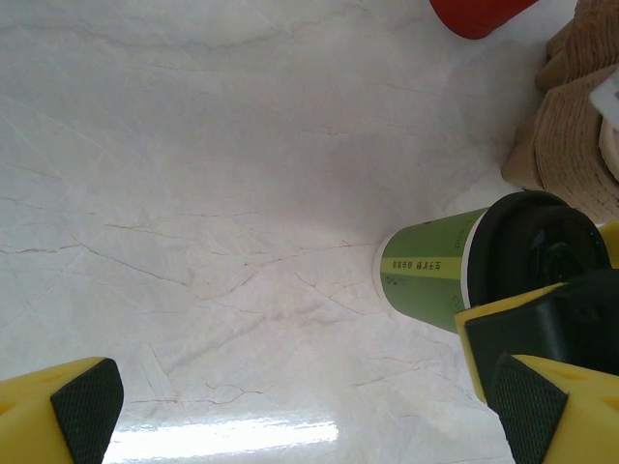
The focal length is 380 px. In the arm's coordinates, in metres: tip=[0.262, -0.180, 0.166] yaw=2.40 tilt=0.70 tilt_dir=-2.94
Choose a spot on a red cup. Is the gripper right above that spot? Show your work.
Red cup: pixel (471, 18)
Going straight down, the gripper lands at: (195, 314)
Offset right in the picture ≈ 0.210 m
Offset up in the picture ≈ 0.229 m
Picture right, in the arm's axes = (cos(yaw), sin(yaw)) = (cos(2.40), sin(2.40)) = (-0.737, 0.675)
Picture up, in the arm's axes = (-sin(yaw), cos(yaw)) = (-0.675, -0.737)
Move = offset right × picture right + offset up × picture up = 0.210 × (-0.737, 0.675) + 0.229 × (-0.675, -0.737) = (-0.309, -0.027) m
New position = tip + move = (0.262, -0.180) + (-0.309, -0.027) = (-0.047, -0.207) m
Distance to move = √((-0.309)² + (-0.027)²) = 0.310 m
Lined up (within 0.02 m)? 0.310 ≥ 0.02, so no
